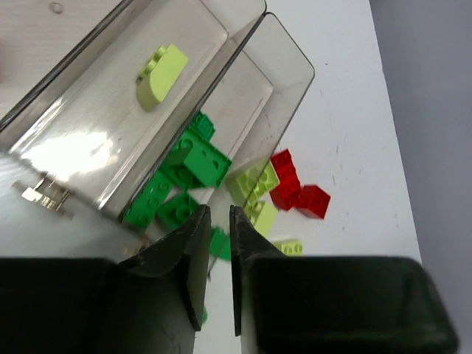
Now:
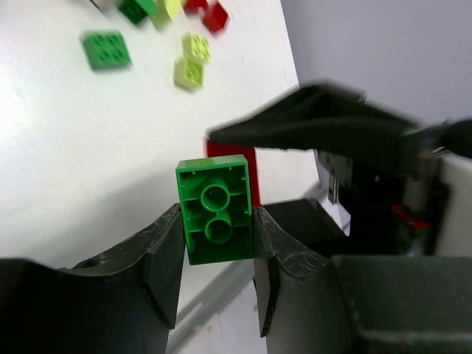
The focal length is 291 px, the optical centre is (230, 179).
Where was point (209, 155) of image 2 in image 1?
out of view
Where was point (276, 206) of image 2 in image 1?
moved
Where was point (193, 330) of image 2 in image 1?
out of view
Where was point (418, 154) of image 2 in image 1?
moved
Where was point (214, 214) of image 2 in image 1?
moved
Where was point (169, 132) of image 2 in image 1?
out of view
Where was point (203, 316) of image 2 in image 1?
out of view
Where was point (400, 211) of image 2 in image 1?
out of view
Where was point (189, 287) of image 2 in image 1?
out of view
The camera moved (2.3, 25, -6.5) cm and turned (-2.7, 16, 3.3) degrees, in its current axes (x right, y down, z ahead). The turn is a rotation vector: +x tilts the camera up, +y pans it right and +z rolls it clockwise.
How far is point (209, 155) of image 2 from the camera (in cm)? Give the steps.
Same point in image 1: out of view, so can't triangulate
Depth by eye ≈ 18.8 cm
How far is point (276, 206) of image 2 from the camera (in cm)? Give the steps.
Same point in image 1: it moved, so can't triangulate
Depth by eye ≈ 22.3 cm
